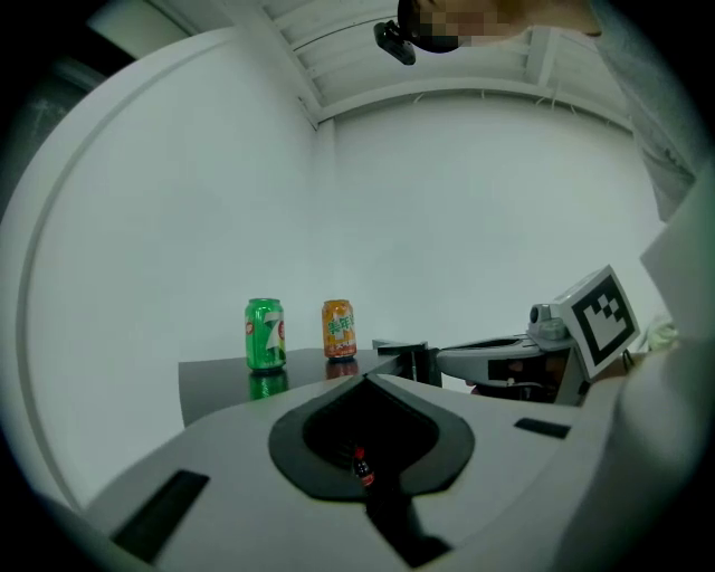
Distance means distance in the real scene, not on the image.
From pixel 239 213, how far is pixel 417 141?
1.088 meters

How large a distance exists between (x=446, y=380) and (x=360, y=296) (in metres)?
0.535

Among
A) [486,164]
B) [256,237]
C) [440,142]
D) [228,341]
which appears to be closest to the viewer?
[228,341]

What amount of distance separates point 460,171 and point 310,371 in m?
1.112

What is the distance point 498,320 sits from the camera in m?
0.600

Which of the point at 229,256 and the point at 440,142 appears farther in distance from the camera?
the point at 440,142

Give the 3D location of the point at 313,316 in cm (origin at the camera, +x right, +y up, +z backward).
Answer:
(-21.3, -14.1, -76.7)

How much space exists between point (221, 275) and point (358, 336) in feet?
1.879

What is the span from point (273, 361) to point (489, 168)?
4.144 ft

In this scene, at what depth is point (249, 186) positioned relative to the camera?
1.643 ft

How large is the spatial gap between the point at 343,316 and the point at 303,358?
0.144 m

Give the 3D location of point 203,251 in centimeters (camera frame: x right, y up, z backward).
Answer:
(-40.8, 9.2, -34.7)

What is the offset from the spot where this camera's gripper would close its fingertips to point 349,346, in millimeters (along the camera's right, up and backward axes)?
(-26, -58, -191)

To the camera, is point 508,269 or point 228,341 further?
point 508,269

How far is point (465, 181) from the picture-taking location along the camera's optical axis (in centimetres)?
72.1

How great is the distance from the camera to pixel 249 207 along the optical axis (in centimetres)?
50.1

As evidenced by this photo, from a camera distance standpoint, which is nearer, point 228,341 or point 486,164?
point 228,341

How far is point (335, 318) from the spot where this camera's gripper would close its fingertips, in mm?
201

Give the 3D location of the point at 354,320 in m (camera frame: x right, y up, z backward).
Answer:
(-0.018, -0.152, -0.754)

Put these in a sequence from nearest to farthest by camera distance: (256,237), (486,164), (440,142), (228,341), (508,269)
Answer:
(228,341), (256,237), (508,269), (486,164), (440,142)

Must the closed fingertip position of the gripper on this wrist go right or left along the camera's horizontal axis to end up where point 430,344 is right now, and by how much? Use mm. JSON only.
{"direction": "right", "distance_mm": 297}

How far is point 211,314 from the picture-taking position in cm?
35.0

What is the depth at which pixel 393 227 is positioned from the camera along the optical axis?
2.567ft

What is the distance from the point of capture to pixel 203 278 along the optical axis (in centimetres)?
34.3

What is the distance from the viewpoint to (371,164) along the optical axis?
0.881m

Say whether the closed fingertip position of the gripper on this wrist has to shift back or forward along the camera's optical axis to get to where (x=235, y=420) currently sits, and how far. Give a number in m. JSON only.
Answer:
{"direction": "back", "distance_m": 0.064}

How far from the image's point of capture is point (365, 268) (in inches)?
30.89
